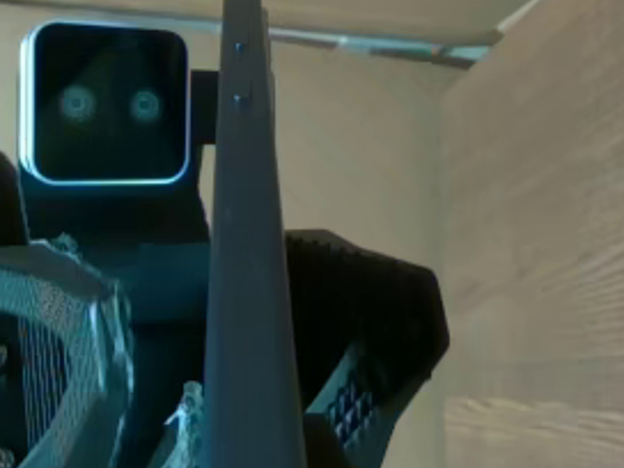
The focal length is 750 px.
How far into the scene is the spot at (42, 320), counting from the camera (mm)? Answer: 136 mm.
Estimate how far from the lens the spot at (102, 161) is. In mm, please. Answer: 196 mm.
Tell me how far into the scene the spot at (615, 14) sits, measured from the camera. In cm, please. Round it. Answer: 60 cm.
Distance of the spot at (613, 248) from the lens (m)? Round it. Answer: 0.59 m.
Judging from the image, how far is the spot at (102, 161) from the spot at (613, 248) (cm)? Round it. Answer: 48 cm.
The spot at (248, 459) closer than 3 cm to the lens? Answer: Nope.
